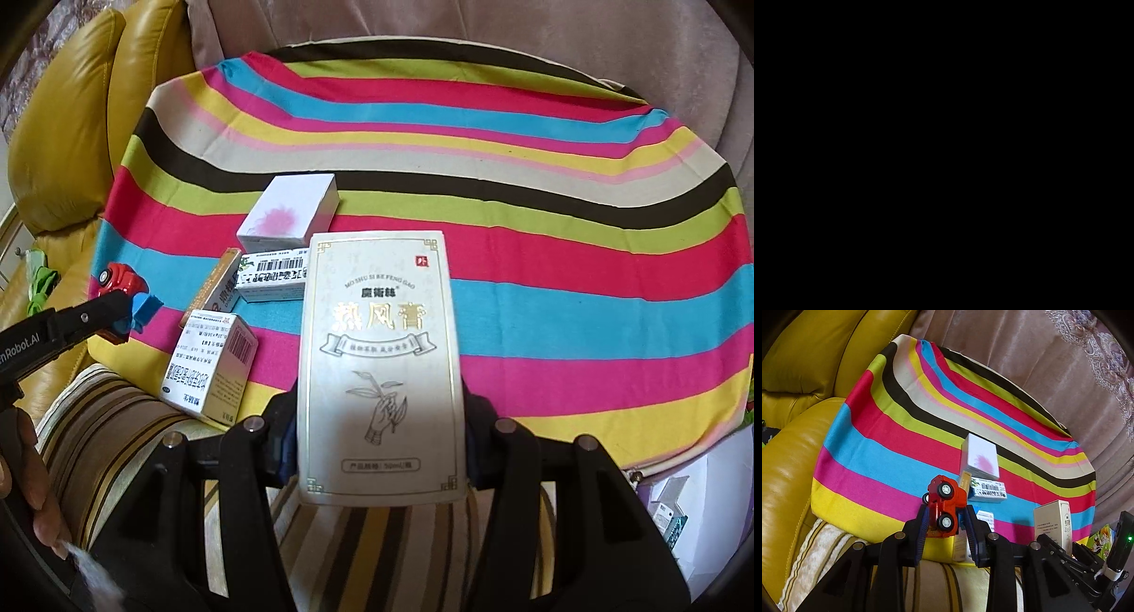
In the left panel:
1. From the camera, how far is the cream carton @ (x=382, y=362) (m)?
0.086 m.
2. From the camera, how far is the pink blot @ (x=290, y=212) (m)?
0.228 m.
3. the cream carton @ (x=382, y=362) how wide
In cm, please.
5.0 cm.
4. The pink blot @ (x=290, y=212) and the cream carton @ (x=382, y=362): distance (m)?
0.185 m.
